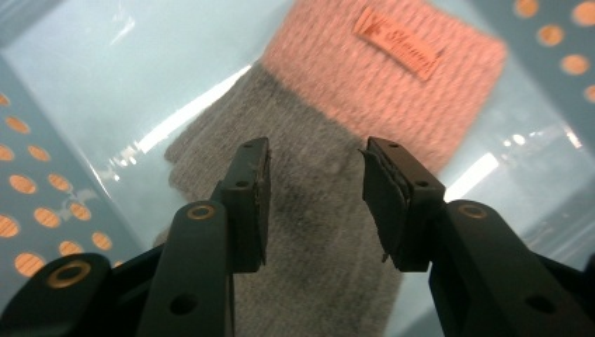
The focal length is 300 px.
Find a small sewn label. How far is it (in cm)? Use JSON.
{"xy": [399, 42], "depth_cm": 13.9}
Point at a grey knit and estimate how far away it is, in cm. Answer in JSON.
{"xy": [309, 232], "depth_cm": 13.7}
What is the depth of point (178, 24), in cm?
14.4
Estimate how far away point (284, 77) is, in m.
0.14
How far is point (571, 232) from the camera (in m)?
0.14
